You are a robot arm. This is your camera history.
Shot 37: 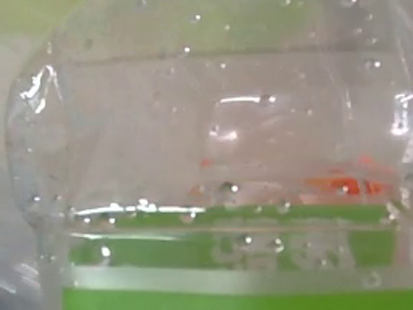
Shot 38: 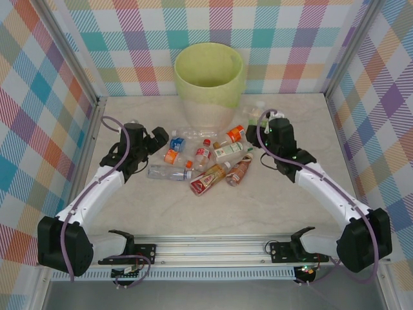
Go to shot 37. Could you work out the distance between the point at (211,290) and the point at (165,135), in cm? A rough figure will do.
2
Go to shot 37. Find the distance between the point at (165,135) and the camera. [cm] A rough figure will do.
7
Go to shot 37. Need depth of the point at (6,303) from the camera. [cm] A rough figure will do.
45
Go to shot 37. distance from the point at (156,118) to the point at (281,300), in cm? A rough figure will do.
3
